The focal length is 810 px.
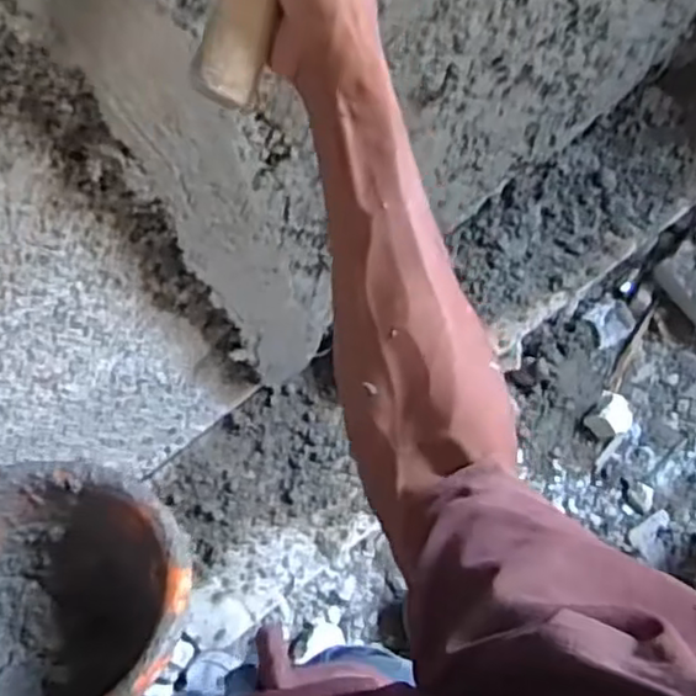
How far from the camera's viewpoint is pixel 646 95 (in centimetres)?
150.0

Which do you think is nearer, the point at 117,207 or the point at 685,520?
the point at 117,207

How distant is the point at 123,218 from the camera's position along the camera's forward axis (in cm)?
73.9

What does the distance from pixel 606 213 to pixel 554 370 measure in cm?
30.2

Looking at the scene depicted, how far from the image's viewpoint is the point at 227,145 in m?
0.71

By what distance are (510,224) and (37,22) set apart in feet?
3.45

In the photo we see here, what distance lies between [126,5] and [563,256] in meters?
1.01

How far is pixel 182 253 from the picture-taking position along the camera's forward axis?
82.8 cm

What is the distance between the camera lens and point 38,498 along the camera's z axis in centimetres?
75.5

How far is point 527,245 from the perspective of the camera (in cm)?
141.3

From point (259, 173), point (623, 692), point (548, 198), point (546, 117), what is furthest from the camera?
point (548, 198)

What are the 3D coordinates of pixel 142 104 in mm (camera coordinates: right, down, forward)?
(-142, -170, 598)

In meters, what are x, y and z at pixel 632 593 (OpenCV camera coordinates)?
(0.111, 0.095, 0.303)

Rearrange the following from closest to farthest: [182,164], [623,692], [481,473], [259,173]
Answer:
1. [623,692]
2. [481,473]
3. [182,164]
4. [259,173]

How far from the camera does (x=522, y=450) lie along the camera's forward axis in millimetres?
1525

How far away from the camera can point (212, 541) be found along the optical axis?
1464 mm

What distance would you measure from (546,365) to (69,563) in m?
0.98

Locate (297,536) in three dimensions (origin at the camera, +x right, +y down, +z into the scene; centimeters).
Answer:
(-8.7, 33.4, 144.3)

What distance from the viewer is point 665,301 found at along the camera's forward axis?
154.6cm

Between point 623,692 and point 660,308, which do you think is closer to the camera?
point 623,692

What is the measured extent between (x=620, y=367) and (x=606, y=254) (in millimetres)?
267

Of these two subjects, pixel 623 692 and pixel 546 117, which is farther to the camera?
pixel 546 117

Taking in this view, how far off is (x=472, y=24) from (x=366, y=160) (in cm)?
47.7
